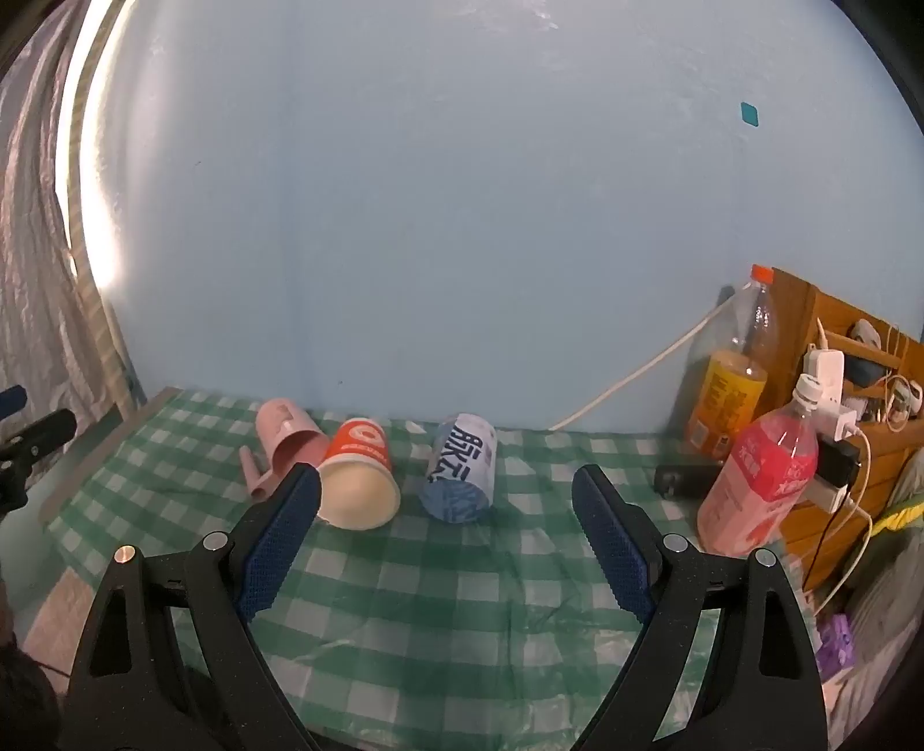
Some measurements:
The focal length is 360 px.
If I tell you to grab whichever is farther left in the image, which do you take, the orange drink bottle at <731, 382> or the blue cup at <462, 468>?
the blue cup
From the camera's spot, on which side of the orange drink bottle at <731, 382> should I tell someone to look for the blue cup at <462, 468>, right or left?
left
